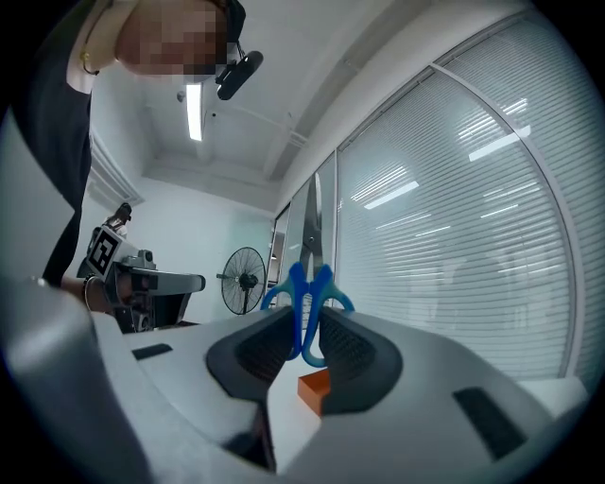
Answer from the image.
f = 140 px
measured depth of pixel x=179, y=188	2.10 meters
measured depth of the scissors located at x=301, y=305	0.10 meters
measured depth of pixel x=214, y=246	2.23 meters
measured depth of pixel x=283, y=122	1.86 meters
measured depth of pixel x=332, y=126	1.44 meters
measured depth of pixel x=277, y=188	3.13 meters
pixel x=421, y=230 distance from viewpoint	0.48 meters
